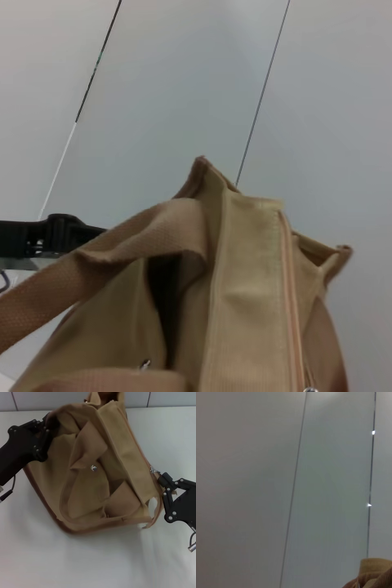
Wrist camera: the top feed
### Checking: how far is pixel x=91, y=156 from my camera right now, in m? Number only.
0.952

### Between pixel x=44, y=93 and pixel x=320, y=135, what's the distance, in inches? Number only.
20.8

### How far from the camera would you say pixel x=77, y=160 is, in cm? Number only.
96.9

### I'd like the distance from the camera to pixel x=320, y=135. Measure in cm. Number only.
70.2

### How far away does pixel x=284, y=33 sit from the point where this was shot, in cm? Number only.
80.7

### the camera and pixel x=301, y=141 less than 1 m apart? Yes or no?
Yes

